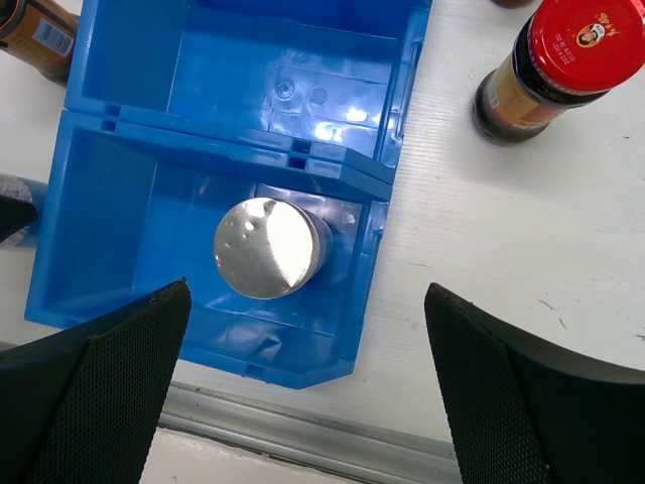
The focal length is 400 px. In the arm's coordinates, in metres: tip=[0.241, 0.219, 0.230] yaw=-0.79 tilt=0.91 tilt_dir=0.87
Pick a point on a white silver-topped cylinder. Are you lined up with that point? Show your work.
White silver-topped cylinder: at (272, 244)
Going straight down, the gripper lands at: (343, 269)
Error right in the picture: about -0.029 m
Error up in the picture: about 0.019 m
Picture right, in the arm's axes = (cos(yaw), sin(yaw)) = (cos(-0.79), sin(-0.79)) = (0.704, -0.710)
Picture up, in the arm's axes = (-sin(yaw), cos(yaw)) = (0.710, 0.704)
Move = error right * picture right + error up * picture up = -0.029 * (0.704, -0.710) + 0.019 * (0.710, 0.704) = (-0.007, 0.034) m
New position = tip + move = (0.241, 0.219) + (-0.007, 0.034) = (0.234, 0.253) m
Distance to move = sqrt((-0.007)^2 + 0.034^2) = 0.035 m
Lined up (within 0.02 m)? 0.035 >= 0.02, so no
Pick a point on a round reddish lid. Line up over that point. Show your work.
Round reddish lid: at (588, 42)
Going straight down, the gripper lands at: (343, 269)
Error right in the picture: about 0.146 m
Error up in the picture: about 0.134 m
Picture right, in the arm's axes = (cos(yaw), sin(yaw)) = (cos(-0.79), sin(-0.79)) = (0.704, -0.710)
Picture up, in the arm's axes = (-sin(yaw), cos(yaw)) = (0.710, 0.704)
Move = error right * picture right + error up * picture up = 0.146 * (0.704, -0.710) + 0.134 * (0.710, 0.704) = (0.198, -0.009) m
New position = tip + move = (0.241, 0.219) + (0.198, -0.009) = (0.439, 0.210) m
Distance to move = sqrt(0.198^2 + (-0.009)^2) = 0.198 m
Lined up already (within 0.02 m)? 0.198 >= 0.02, so no
